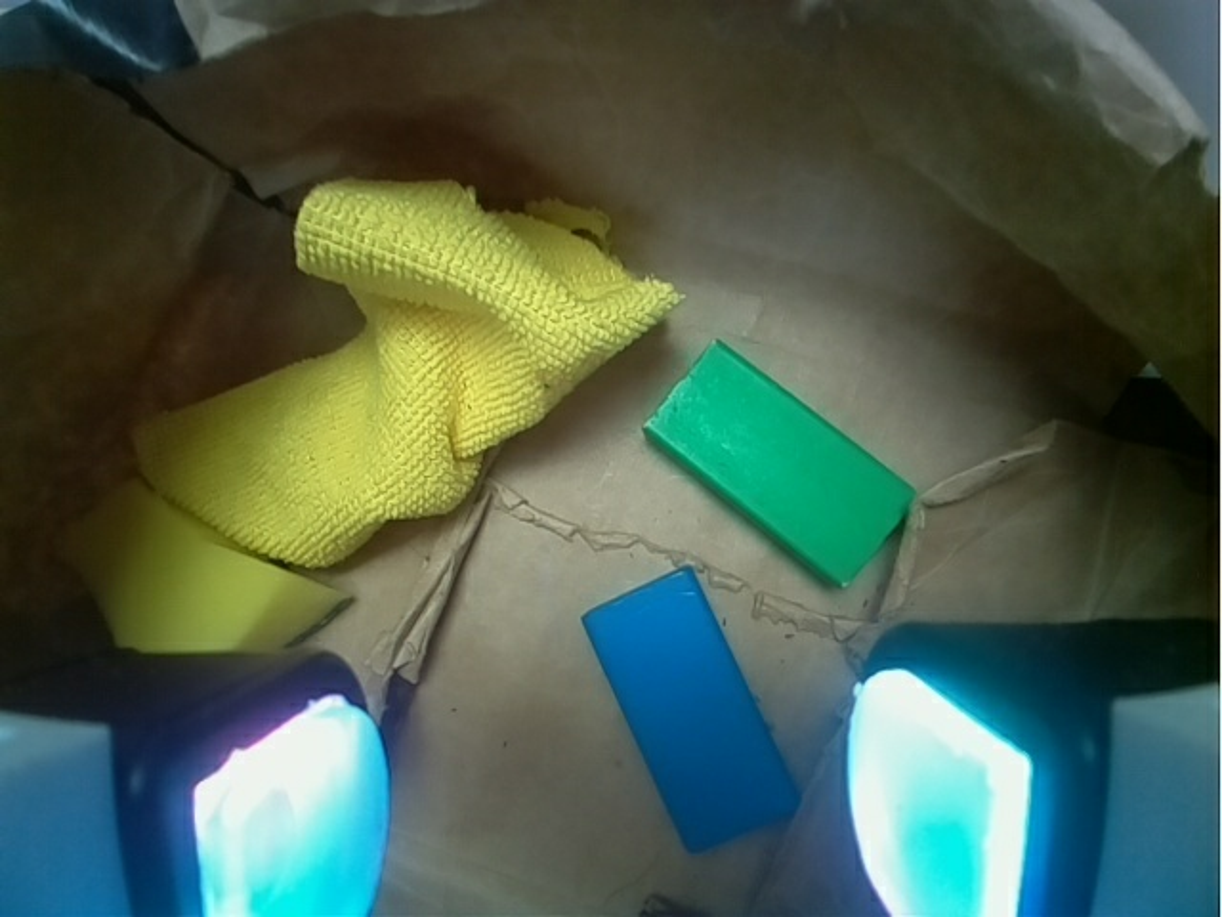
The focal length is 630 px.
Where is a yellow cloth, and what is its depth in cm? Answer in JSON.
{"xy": [400, 383], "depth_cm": 13.7}
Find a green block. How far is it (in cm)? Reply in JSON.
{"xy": [772, 461], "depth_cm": 14.7}
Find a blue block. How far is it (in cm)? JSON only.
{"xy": [688, 705], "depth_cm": 14.6}
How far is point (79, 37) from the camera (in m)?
0.073
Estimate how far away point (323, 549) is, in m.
0.151
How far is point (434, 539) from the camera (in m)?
0.168
